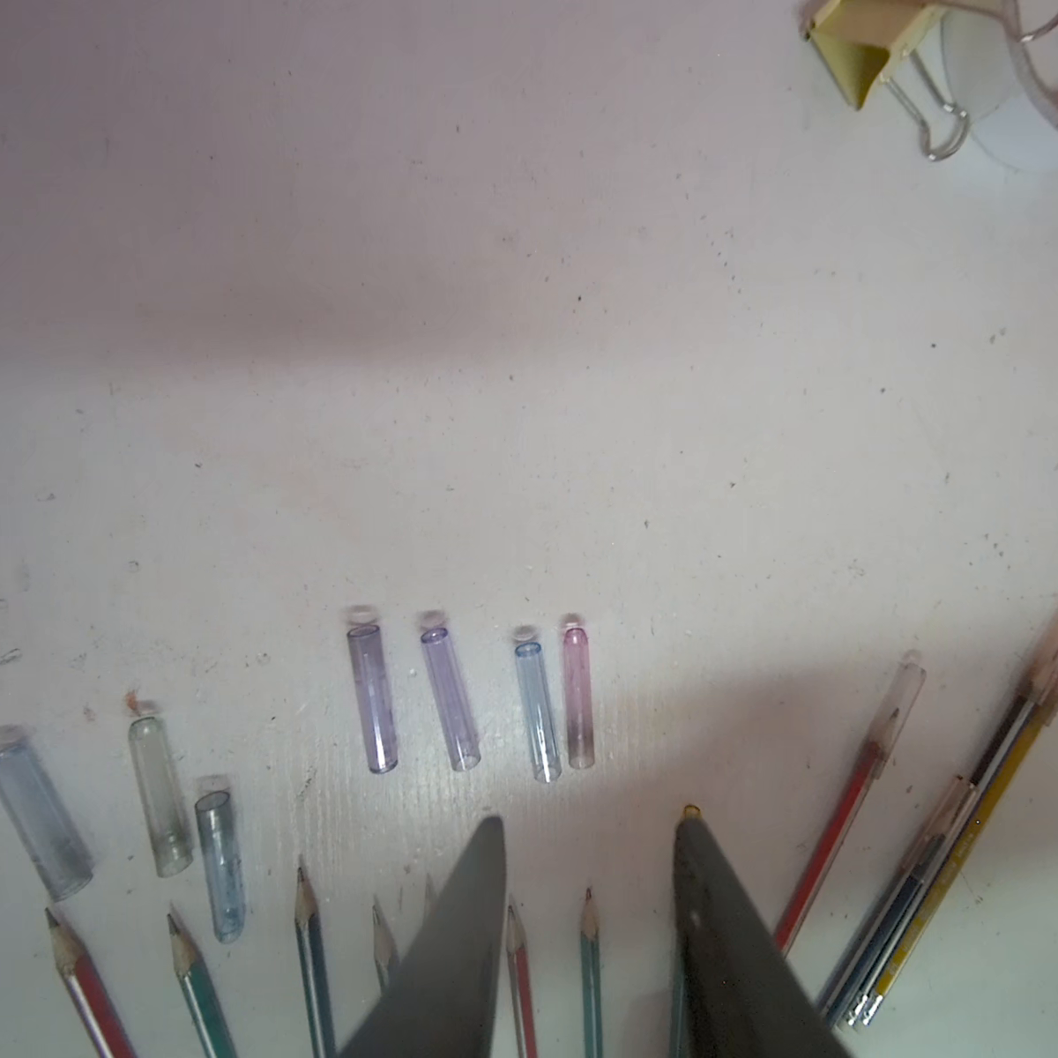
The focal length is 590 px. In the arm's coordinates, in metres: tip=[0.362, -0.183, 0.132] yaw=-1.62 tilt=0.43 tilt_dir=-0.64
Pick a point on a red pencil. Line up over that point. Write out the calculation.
Red pencil: at (78, 972)
Going straight down, the gripper lands at: (506, 631)
Offset right in the picture ≈ -0.139 m
Offset up in the picture ≈ -0.097 m
Picture right, in the arm's axes = (cos(yaw), sin(yaw)) = (cos(-1.62), sin(-1.62)) = (-0.049, -0.999)
Picture up, in the arm's axes = (-sin(yaw), cos(yaw)) = (0.999, -0.049)
Move = offset right * picture right + offset up * picture up = -0.139 * (-0.049, -0.999) + (-0.097) * (0.999, -0.049) = (-0.090, 0.144) m
Target = tip + move = (0.362, -0.183) + (-0.090, 0.144) = (0.272, -0.039) m
Length of the move = sqrt((-0.090)^2 + 0.144^2) = 0.170 m
Lined up already (within 0.02 m)? 0.170 >= 0.02, so no
